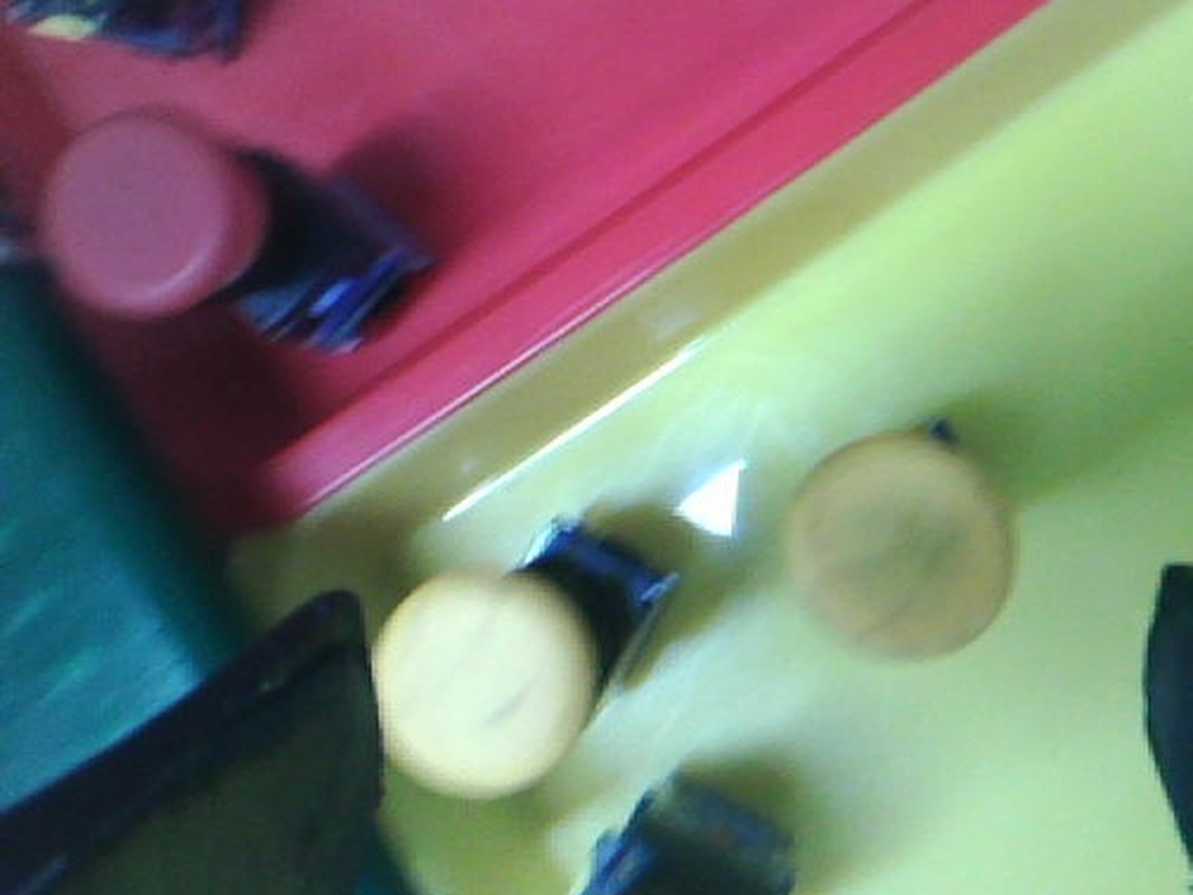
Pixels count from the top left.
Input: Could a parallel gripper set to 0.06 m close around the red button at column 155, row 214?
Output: Yes
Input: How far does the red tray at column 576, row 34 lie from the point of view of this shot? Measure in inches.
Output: 11.1 in
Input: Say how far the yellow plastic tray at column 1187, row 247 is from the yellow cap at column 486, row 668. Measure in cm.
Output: 17.4 cm
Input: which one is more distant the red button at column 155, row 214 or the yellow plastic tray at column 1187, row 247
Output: The yellow plastic tray
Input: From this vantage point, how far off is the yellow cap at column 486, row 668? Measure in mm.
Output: 199 mm
